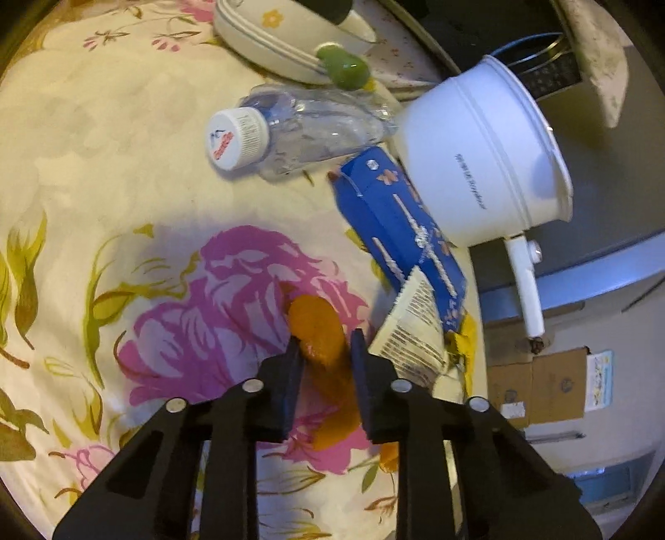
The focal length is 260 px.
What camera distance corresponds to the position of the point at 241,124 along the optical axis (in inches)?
3.81

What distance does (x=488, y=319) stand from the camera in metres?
0.440

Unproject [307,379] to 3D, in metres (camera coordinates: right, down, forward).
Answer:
(-0.011, 0.058, 0.132)

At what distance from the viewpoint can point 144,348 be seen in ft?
0.282

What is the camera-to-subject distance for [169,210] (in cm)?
10.7

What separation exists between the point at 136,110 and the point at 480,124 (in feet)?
0.918

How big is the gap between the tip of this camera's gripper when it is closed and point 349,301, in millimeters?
45

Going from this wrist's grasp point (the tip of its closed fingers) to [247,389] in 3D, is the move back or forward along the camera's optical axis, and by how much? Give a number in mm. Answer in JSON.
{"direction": "back", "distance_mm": 55}

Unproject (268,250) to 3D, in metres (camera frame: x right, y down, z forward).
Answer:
(-0.032, -0.013, 0.139)

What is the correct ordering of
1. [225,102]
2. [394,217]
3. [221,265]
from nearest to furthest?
[221,265]
[225,102]
[394,217]

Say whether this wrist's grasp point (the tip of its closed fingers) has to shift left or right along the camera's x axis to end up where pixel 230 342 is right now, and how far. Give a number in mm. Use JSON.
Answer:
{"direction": "left", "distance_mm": 46}

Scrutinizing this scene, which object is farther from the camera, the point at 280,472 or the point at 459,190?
the point at 459,190

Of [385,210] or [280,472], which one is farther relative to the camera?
[385,210]

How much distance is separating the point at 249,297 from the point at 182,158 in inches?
3.43

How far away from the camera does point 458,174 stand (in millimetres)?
221

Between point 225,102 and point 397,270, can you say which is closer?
point 225,102

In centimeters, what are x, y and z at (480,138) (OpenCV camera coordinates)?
(14.8, -13.2, 18.9)

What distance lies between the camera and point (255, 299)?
0.127 metres

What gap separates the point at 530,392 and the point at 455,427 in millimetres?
1269

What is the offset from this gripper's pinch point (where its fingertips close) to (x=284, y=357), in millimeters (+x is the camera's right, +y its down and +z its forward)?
(-17, -2, -34)

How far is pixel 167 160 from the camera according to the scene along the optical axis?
10.9 centimetres

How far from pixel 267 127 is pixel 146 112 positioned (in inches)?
3.31

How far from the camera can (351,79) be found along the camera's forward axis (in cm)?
14.3

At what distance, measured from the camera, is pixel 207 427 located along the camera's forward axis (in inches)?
2.53

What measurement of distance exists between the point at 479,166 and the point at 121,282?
288 mm

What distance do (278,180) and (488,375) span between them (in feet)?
4.317

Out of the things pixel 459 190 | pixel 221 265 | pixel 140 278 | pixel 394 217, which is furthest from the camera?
pixel 459 190
